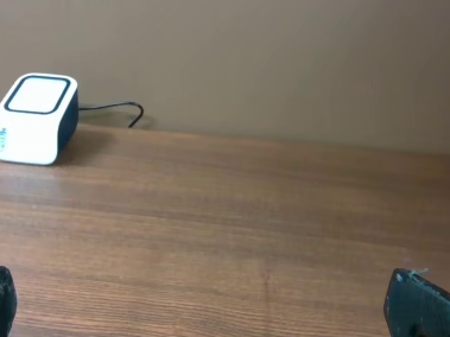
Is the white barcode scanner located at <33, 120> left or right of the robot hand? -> left
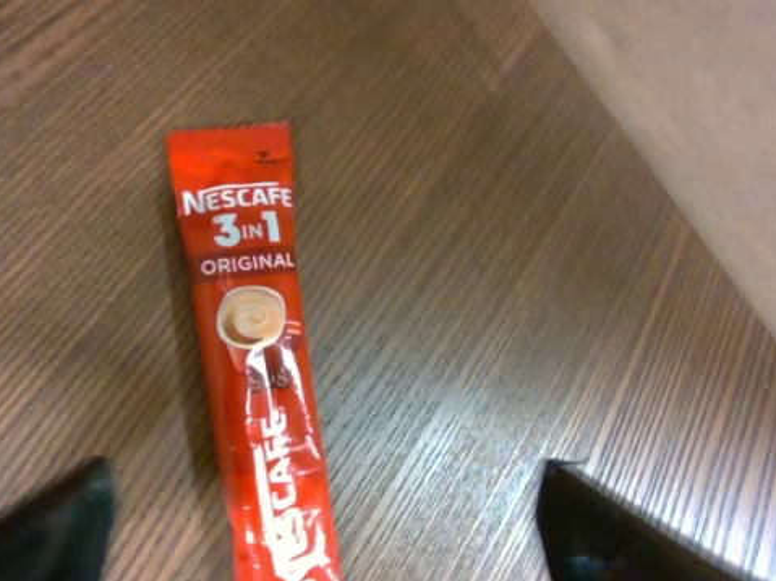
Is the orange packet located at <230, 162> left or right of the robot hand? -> left
